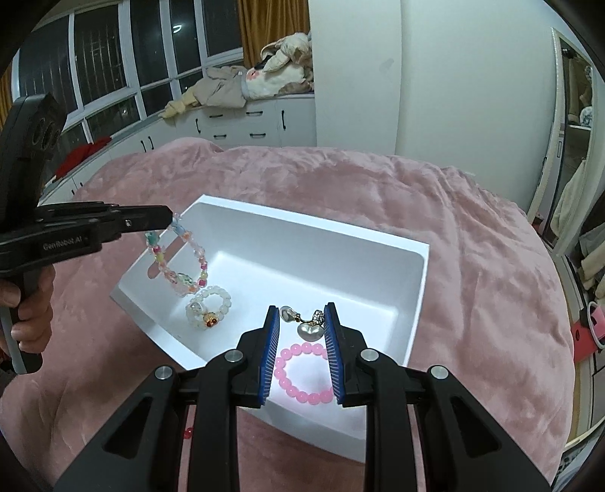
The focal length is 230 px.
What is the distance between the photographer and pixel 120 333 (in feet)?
0.796

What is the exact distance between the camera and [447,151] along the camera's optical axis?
0.870m

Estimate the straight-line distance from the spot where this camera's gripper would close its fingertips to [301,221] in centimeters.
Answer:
12.4

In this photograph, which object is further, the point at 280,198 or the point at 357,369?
the point at 280,198

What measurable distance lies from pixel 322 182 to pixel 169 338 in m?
0.367

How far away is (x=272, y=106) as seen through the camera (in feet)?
4.213

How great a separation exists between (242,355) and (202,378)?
0.71 inches

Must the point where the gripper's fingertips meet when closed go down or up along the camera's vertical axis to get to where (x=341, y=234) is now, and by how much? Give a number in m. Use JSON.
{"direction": "up", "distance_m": 0.053}

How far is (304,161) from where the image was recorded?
51.6 centimetres

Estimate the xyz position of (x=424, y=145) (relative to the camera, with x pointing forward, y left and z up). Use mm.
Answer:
(900, -575, 500)

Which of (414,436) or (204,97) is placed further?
(204,97)

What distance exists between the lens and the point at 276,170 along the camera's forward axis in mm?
494

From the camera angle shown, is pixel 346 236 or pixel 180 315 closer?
pixel 346 236

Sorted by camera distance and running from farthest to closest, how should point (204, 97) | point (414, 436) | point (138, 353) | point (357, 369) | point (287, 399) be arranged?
point (204, 97) > point (138, 353) > point (287, 399) > point (414, 436) > point (357, 369)

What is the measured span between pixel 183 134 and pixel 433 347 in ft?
7.298

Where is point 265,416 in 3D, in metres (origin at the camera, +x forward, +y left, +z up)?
(0.115, 0.022, -0.100)

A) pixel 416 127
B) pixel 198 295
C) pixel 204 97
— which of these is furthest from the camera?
pixel 204 97

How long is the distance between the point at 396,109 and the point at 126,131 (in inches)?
88.35

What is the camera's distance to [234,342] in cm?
25.3

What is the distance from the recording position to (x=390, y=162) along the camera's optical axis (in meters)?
0.490

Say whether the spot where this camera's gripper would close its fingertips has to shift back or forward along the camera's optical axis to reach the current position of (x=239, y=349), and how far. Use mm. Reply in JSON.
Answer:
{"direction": "back", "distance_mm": 43}

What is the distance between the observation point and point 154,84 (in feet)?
5.527

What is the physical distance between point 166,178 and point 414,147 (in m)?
1.025

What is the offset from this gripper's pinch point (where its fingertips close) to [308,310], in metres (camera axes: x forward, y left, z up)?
(0.144, -0.006, -0.034)

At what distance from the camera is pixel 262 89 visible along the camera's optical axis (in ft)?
3.907

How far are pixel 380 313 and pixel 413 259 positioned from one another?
9.2 centimetres

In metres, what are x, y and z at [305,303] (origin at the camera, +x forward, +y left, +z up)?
(0.281, -0.004, -0.063)
